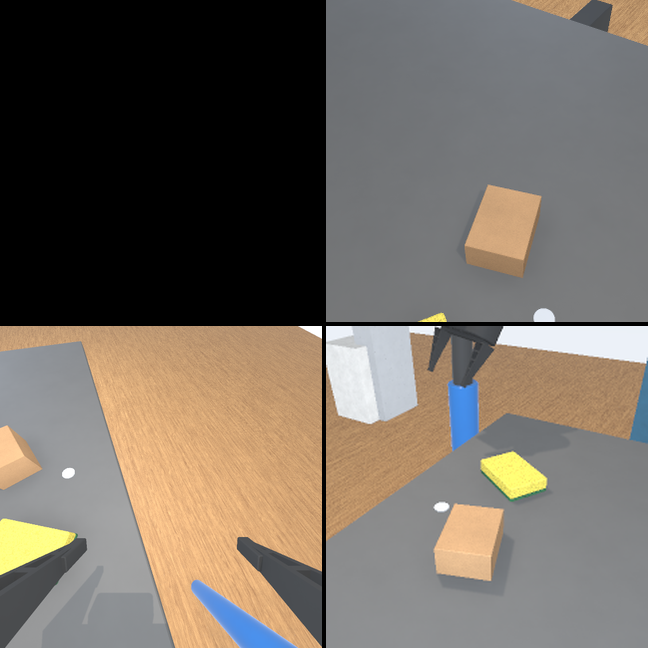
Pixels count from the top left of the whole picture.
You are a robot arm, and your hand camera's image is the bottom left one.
estimated depth of the sponge located at column 28, row 543 ... 203 mm
farther one between the surface at column 174, row 547 and the box located at column 15, row 458 ... the surface at column 174, row 547
spatial distance the coin located at column 68, row 473 to the box located at column 15, row 458 ... 83 mm
depth to the coin located at column 68, row 473 ... 283 mm
